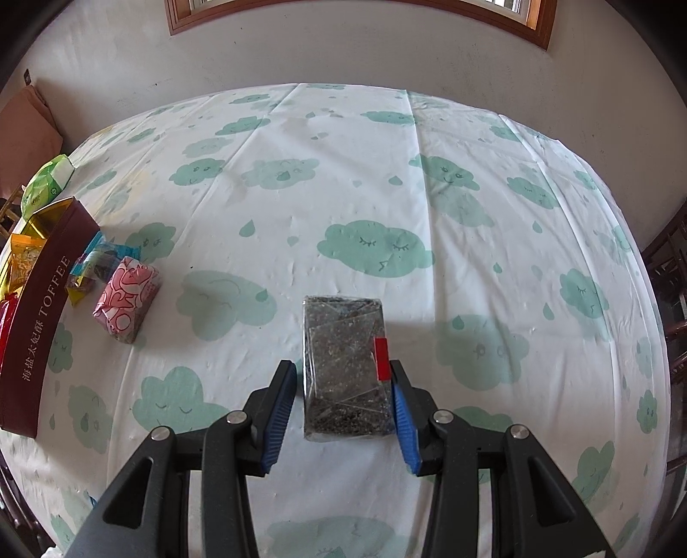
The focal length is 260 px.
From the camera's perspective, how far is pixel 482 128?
0.890ft

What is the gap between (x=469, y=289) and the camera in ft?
0.49

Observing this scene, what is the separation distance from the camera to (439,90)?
73.2 centimetres

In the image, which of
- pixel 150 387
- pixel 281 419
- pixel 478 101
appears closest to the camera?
pixel 281 419

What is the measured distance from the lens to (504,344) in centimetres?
13.4

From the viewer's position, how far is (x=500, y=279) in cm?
15.4

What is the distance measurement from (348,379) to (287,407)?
2.7 centimetres

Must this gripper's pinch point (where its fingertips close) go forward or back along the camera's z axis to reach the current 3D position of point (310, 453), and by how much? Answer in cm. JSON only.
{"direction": "back", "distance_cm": 2.0}

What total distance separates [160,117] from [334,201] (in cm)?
45.3

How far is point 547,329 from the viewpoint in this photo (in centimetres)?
13.7

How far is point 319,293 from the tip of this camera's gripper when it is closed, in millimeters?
45

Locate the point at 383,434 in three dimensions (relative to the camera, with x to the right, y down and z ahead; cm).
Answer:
(1.8, 5.4, 9.3)

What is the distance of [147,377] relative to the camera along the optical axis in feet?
0.41

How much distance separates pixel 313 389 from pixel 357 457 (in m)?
0.04

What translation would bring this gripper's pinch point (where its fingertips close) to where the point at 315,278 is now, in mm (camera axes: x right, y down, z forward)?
(-14, -47, 25)

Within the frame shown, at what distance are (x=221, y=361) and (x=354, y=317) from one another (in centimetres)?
7.6

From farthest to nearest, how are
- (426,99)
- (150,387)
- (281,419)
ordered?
(426,99), (150,387), (281,419)

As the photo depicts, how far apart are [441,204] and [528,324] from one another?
11.1 cm

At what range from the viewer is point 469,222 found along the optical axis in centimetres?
17.8

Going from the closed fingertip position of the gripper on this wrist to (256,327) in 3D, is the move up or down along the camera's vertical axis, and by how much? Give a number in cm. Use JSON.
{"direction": "up", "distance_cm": 2.0}

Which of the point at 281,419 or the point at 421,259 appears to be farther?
the point at 421,259

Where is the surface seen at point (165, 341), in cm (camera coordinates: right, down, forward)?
(-10.5, 2.7, 13.5)

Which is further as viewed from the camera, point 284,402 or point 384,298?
point 384,298

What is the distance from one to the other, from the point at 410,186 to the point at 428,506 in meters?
0.22

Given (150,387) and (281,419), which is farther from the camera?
(150,387)

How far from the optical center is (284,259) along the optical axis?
0.16 metres

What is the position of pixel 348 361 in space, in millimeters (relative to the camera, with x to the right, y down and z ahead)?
(4, 26, 106)
